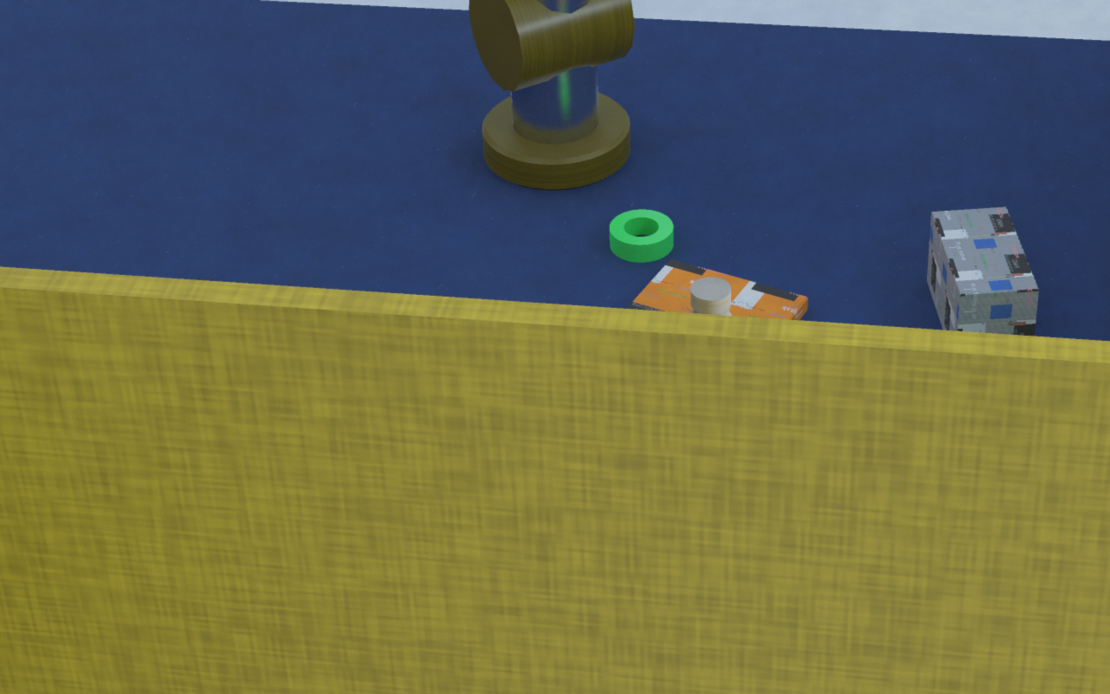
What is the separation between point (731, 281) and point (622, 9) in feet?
0.931

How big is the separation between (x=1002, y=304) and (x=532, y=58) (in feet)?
1.602

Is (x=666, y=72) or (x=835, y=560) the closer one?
(x=835, y=560)

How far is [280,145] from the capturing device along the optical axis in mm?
2305

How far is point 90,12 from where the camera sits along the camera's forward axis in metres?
2.541

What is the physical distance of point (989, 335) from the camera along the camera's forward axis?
127.6 cm

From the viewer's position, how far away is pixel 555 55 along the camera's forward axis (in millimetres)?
2145

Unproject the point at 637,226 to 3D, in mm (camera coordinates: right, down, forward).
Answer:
(76, -110, 2149)

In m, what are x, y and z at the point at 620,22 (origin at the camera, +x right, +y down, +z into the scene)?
(0.060, -0.297, 2.162)

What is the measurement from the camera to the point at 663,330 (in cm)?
129.1

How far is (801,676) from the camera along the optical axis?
1.426 metres

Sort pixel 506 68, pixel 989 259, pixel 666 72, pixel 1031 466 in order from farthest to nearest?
pixel 666 72
pixel 506 68
pixel 989 259
pixel 1031 466

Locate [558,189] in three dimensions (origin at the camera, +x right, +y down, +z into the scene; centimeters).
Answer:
(0.3, -14.8, 221.7)

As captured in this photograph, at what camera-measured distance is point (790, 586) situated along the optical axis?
138.4 centimetres

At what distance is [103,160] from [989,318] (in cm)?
88.5

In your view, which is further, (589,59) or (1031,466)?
(589,59)

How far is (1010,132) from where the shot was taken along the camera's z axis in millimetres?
2272

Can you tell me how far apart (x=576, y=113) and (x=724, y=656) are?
2.895 feet

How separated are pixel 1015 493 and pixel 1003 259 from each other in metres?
0.685

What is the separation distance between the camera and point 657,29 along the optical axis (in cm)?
246.2

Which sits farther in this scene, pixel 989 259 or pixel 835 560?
pixel 989 259

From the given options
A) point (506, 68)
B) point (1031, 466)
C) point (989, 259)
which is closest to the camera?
point (1031, 466)
